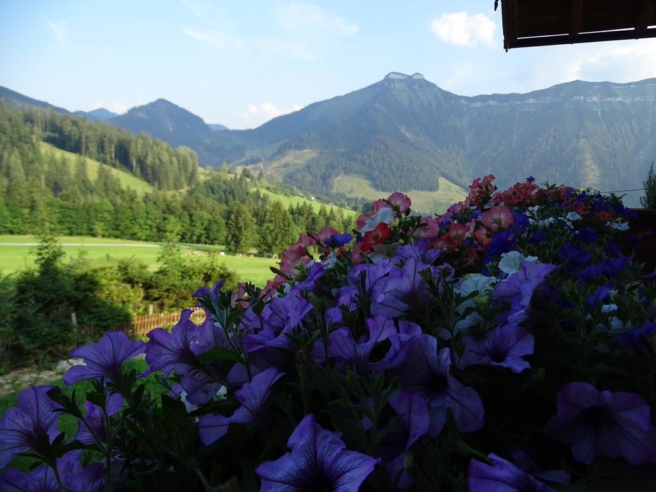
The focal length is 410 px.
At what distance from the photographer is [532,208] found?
192 cm

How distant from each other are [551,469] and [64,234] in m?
42.9

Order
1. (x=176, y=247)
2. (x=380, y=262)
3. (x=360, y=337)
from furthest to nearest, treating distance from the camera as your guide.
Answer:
(x=176, y=247), (x=380, y=262), (x=360, y=337)

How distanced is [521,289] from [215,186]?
76294 millimetres

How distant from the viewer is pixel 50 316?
33.9ft

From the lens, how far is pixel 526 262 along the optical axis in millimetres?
522

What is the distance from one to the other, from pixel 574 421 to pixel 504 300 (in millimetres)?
162

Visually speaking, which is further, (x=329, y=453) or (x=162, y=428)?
(x=162, y=428)

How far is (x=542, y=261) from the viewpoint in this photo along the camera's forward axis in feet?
2.36

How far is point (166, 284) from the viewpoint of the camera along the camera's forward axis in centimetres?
1366

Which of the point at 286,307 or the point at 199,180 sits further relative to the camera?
the point at 199,180

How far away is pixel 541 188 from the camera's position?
3191 mm

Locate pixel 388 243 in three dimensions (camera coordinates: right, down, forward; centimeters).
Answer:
(13, 0, 88)

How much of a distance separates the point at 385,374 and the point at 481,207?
83.9 inches

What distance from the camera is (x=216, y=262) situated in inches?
633

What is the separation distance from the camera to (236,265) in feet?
99.6

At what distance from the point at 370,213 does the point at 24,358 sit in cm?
1157

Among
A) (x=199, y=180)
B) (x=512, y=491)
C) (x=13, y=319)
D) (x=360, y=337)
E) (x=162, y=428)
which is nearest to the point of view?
(x=512, y=491)

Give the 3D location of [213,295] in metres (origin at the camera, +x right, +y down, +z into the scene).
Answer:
(-0.15, 0.06, 0.53)

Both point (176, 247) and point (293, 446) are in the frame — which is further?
point (176, 247)

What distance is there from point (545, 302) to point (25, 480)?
1.86 feet

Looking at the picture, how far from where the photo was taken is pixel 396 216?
1000mm

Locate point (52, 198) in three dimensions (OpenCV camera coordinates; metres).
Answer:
(-24.99, -4.33, 37.62)
